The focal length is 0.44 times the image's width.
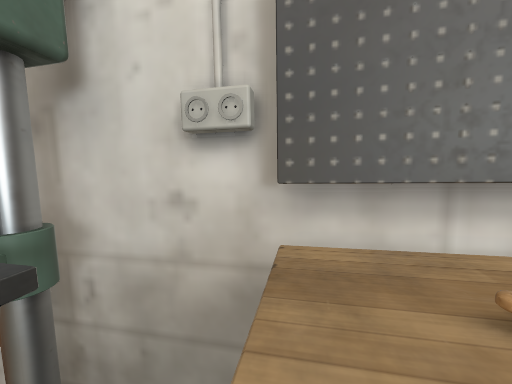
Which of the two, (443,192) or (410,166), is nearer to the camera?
(410,166)

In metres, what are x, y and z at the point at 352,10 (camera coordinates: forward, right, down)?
(0.376, 0.153, -0.288)

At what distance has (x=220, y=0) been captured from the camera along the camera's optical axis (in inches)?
19.39

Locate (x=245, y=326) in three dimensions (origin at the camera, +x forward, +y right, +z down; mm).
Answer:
(561, -25, 318)

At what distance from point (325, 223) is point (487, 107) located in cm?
31.1

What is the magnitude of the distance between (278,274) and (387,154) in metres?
0.261

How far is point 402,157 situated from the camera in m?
0.383

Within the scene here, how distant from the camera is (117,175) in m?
0.591

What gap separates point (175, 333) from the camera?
0.605 meters

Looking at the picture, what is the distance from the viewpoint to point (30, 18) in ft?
1.301

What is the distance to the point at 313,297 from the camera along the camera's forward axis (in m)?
0.274

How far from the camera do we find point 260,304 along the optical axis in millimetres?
264

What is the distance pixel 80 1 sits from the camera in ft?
1.841

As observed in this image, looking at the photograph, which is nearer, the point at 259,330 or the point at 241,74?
the point at 259,330

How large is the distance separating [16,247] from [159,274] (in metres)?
0.275

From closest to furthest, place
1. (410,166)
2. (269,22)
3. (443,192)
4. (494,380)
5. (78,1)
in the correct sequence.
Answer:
(494,380), (410,166), (443,192), (269,22), (78,1)

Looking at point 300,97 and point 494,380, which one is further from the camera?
point 300,97

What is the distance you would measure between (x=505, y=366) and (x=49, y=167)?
0.889 metres

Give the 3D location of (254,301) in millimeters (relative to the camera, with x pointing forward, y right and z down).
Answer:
(549, -3, 254)

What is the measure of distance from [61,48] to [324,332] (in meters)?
0.629

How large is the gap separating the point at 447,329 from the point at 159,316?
1.998 ft

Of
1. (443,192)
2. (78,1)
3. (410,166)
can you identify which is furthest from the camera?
(78,1)

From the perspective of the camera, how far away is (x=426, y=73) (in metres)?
0.364
